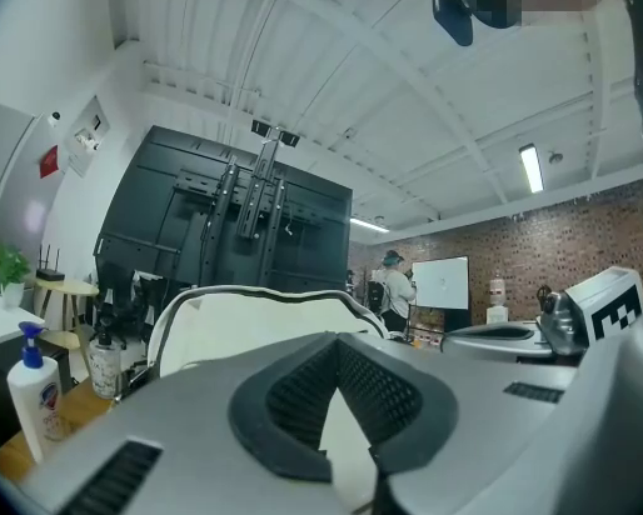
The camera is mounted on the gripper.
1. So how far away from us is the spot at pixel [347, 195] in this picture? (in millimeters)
1124 mm
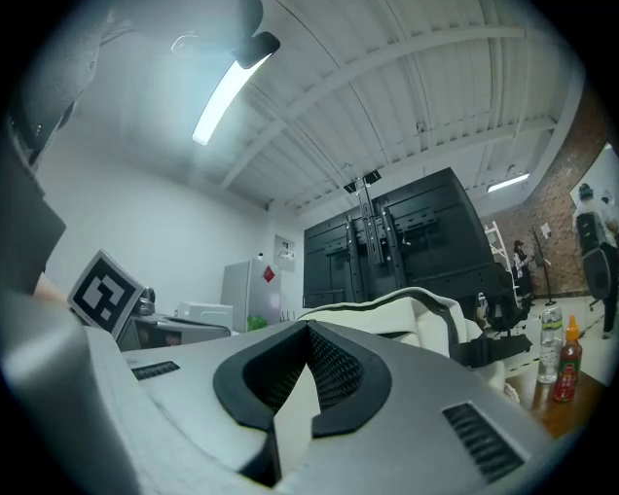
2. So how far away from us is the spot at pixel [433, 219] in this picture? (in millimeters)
566 mm
